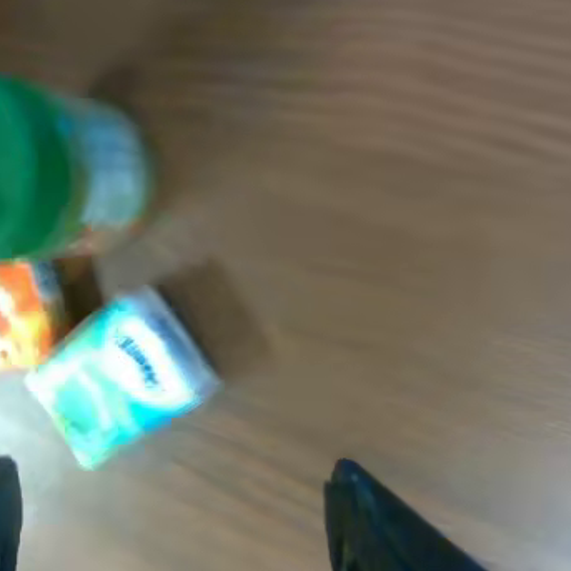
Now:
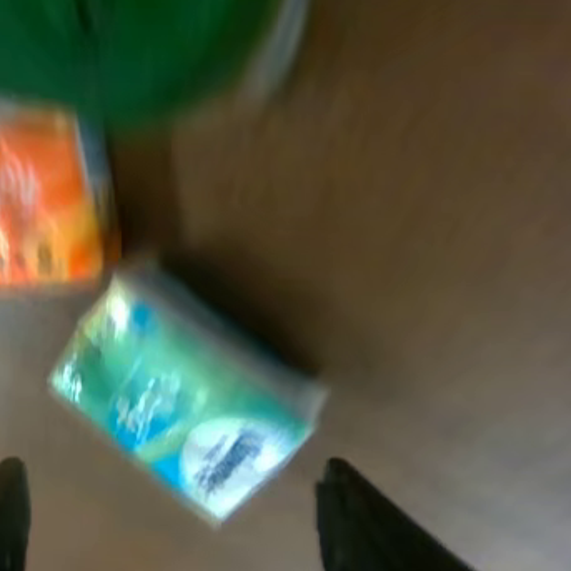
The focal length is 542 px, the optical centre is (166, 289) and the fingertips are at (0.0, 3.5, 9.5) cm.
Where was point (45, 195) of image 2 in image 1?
[15, 308]
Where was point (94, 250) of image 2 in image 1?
[46, 339]
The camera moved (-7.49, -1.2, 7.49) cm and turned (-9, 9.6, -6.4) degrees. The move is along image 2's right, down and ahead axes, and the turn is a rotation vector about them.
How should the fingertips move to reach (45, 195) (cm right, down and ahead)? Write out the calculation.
Match in image 1: (15, 308)
Lens distortion: small
With the camera's turn undone = (15, 308) rotated by (9, -9.6, 6.4) degrees = (-87, 197)
Disparity in x = -87 − 45 = -132 px
Pixels from centre = -87 − 166 = -253 px
Depth = (focal length × move right − pixels from centre × move ahead) / disparity = (542 × (-7.49) − (-253) × 7.49) / (-132) = (-4059.58 − (-1894.97)) / (-132) = -2164.61 / (-132) = 16.4 cm
Right of the camera = (x − centre x) × depth / focal length = (45 − 166) × 16.4 / 542 = -3.7 cm
Down from the camera = (y − centre y) × depth / focal length = (195 − 289) × 16.4 / 542 = -2.8 cm
From the fingertips = (right, down, depth) − fingertips = (-3.7, -2.8, 16.4) − (0.0, 3.5, 9.5) = (-3.7, -6.3, 6.9) cm
Between the fingers? no
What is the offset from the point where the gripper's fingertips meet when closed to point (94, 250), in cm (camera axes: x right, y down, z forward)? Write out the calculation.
Match in image 1: (46, 339)
Lens distortion: small
With the camera's turn undone = (46, 339) rotated by (9, -9.6, 6.4) degrees = (-54, 234)
Disparity in x = -54 − 94 = -148 px
Pixels from centre = -54 − 166 = -220 px
Depth = (focal length × move right − pixels from centre × move ahead) / disparity = (542 × (-7.49) − (-220) × 7.49) / (-148) = (-4059.58 − (-1647.8)) / (-148) = -2411.78 / (-148) = 16.3 cm
Right of the camera = (x − centre x) × depth / focal length = (94 − 166) × 16.3 / 542 = -2.2 cm
Down from the camera = (y − centre y) × depth / focal length = (250 − 289) × 16.3 / 542 = -1.2 cm
From the fingertips = (right, down, depth) − fingertips = (-2.2, -1.2, 16.3) − (0.0, 3.5, 9.5) = (-2.2, -4.7, 6.8) cm
Between the fingers? no
